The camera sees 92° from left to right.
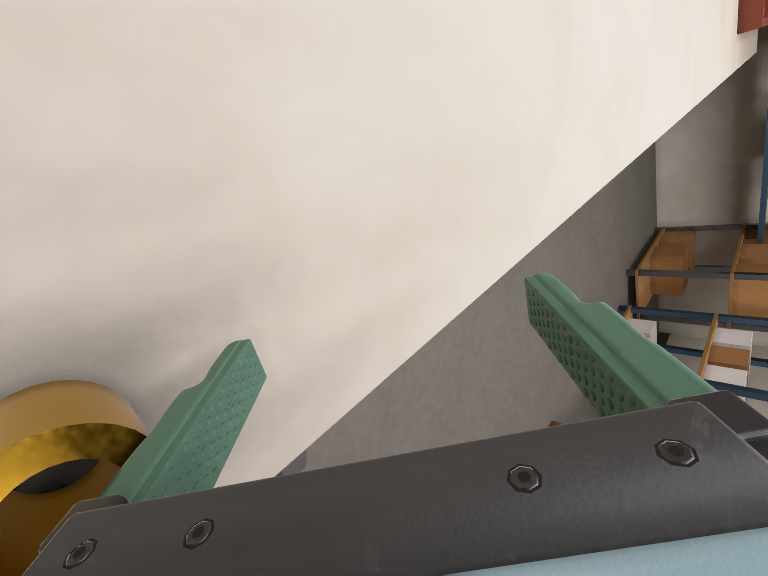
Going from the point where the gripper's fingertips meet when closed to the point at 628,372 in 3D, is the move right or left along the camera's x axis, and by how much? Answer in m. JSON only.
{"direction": "right", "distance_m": 0.054}

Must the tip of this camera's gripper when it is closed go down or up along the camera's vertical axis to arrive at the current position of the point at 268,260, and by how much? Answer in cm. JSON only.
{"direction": "up", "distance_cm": 3.1}

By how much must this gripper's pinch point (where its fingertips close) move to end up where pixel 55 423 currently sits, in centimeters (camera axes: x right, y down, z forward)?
(-9.2, 2.0, -4.8)

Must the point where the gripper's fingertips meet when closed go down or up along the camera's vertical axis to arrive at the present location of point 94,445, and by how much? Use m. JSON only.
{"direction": "down", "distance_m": 0.028}

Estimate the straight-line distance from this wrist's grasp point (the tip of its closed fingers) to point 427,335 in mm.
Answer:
141

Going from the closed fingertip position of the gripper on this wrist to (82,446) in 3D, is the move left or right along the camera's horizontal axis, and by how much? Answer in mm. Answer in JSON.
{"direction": "left", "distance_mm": 86}

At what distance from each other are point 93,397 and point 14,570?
4.7 centimetres

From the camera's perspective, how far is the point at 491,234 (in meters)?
0.342

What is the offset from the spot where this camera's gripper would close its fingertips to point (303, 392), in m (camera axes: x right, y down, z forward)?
(-0.047, 0.042, 0.061)

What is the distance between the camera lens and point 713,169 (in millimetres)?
4033

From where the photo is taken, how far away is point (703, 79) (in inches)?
43.38

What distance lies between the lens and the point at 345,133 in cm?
22.1

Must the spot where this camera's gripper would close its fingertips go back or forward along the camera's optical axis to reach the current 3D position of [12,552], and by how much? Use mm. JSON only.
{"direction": "back", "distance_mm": 47}

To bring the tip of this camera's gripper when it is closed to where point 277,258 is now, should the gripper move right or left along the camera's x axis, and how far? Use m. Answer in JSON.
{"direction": "left", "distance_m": 0.057}

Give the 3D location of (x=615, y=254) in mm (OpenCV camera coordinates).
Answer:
(2159, -312, 3489)

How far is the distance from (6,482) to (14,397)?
45 mm

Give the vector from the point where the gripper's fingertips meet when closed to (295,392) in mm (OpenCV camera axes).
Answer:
(-51, 41, 58)

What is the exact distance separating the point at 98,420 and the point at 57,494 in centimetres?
6.1

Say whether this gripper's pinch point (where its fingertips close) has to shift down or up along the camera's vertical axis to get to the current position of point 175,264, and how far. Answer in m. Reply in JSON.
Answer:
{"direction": "up", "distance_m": 0.027}

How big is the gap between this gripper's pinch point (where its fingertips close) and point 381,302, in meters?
0.099
